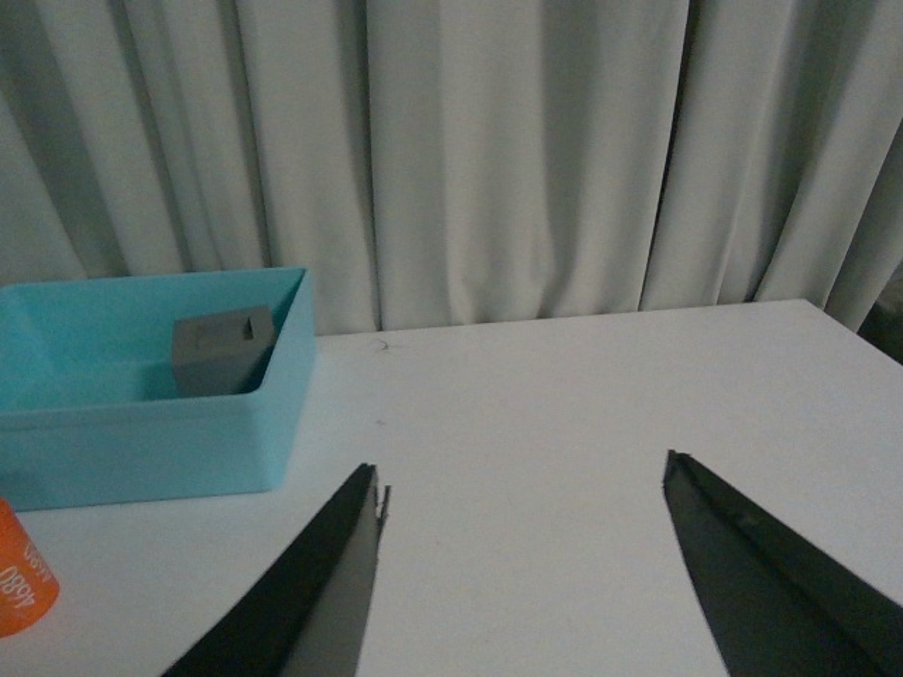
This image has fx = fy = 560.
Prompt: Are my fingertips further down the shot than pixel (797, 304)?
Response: Yes.

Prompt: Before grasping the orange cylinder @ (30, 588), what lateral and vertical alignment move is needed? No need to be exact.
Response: It needs 0.28 m left and 0.25 m down.

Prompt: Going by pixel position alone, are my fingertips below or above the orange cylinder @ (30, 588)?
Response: In the picture, the fingertips are above the orange cylinder @ (30, 588).

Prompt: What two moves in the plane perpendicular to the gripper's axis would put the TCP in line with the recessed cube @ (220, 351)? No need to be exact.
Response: Move 0.21 m left and 0.18 m down.

